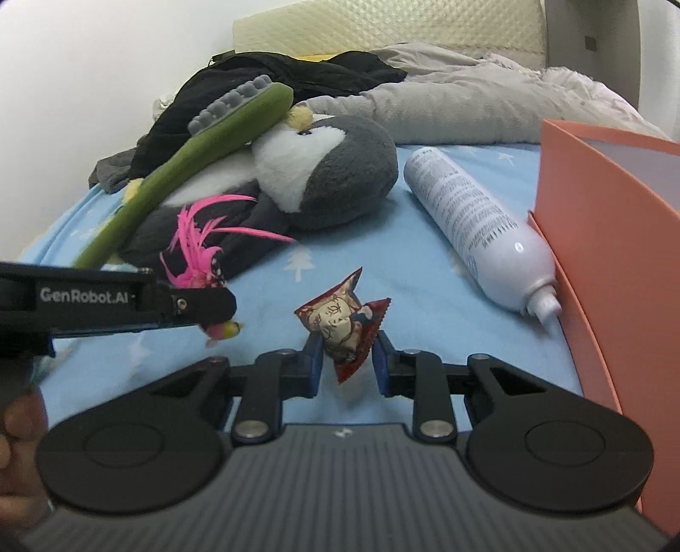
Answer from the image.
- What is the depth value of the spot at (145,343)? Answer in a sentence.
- The spot at (145,343) is at a depth of 21.1 cm.
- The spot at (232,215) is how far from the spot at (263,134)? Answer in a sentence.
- distance from the spot at (263,134) to the spot at (232,215) is roughly 8.4 cm
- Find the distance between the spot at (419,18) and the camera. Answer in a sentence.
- In this image, the depth of the spot at (419,18) is roughly 128.0 cm.
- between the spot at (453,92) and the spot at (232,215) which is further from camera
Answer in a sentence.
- Comparing the spot at (232,215) and the spot at (453,92), the more distant object is the spot at (453,92).
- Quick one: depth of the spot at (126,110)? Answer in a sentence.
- From where the picture was taken, the spot at (126,110) is about 124.4 cm away.
